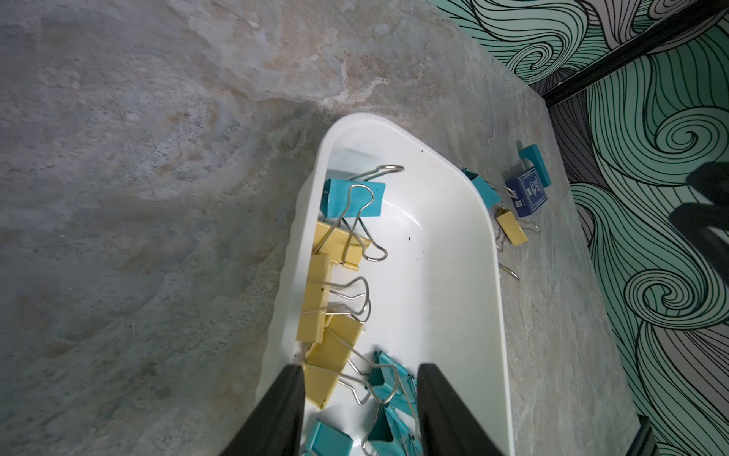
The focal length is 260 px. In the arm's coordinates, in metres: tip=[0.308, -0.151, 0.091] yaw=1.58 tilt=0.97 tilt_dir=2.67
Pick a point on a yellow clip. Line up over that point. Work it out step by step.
Yellow clip: pixel (327, 355)
Where the gripper would land: (289, 360)
Gap right in the picture ≈ 0.022 m
Gap up in the picture ≈ 0.003 m
Picture right, in the arm's axes = (cos(yaw), sin(yaw)) = (cos(1.58), sin(1.58)) = (-0.009, 1.000)
Picture up, in the arm's axes = (-sin(yaw), cos(yaw)) = (-1.000, -0.009)
Move = gap right × picture right + gap up × picture up = 0.022 × (-0.009, 1.000) + 0.003 × (-1.000, -0.009) = (-0.003, 0.022) m
New position = tip + move = (0.308, -0.151) + (-0.003, 0.022) = (0.305, -0.129) m
Distance to move = √((-0.003)² + 0.022²) = 0.022 m
Lined up before the move (within 0.02 m)? 0.022 ≥ 0.02, so no
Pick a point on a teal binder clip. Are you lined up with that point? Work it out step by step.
Teal binder clip: pixel (383, 380)
Where the gripper would land: (289, 360)
Gap right in the picture ≈ 0.066 m
Gap up in the picture ≈ -0.015 m
Picture right, in the arm's axes = (cos(yaw), sin(yaw)) = (cos(1.58), sin(1.58)) = (-0.009, 1.000)
Picture up, in the arm's axes = (-sin(yaw), cos(yaw)) = (-1.000, -0.009)
Move = gap right × picture right + gap up × picture up = 0.066 × (-0.009, 1.000) + (-0.015) × (-1.000, -0.009) = (0.014, 0.066) m
New position = tip + move = (0.308, -0.151) + (0.014, 0.066) = (0.322, -0.085) m
Distance to move = √(0.014² + 0.066²) = 0.067 m
Lined up (within 0.02 m)? 0.067 ≥ 0.02, so no
